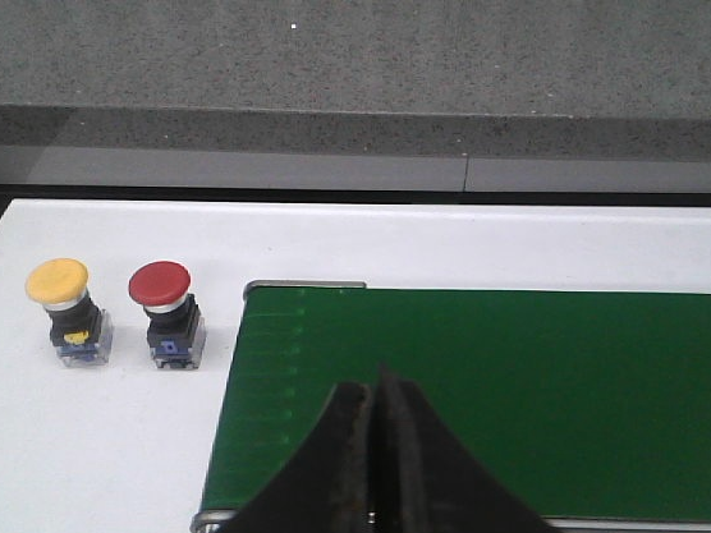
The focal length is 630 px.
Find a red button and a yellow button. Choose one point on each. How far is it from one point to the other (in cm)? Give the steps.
Red button: at (157, 284), depth ≈ 40.2 cm
Yellow button: at (58, 280), depth ≈ 40.4 cm
Difference across the image ≈ 6.4 cm
Depth difference = 40.4 - 40.2 = 0.2 cm
Total distance = sqrt(difference across the image^2 + depth difference^2) = sqrt(6.4^2 + 0.2^2) = 6.4 cm
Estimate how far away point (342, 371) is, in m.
0.36
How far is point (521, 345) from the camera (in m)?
0.38
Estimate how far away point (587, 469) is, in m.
0.32
